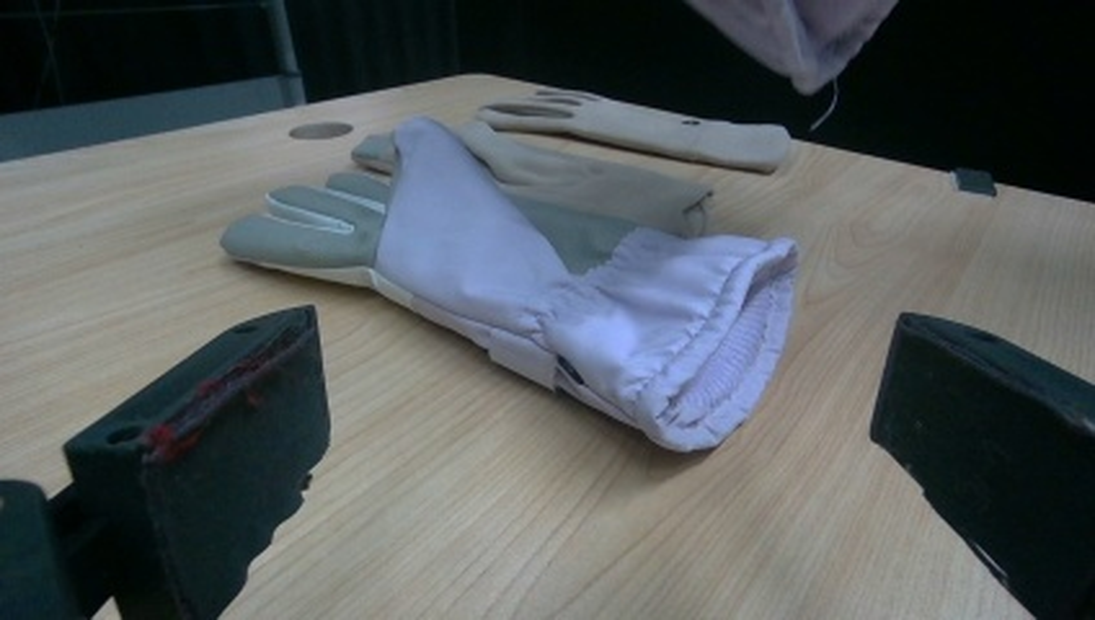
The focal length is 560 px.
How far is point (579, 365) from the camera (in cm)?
17.1
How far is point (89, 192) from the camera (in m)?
0.34
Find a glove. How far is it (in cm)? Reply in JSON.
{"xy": [747, 148], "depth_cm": 39.7}
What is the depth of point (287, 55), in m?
1.08
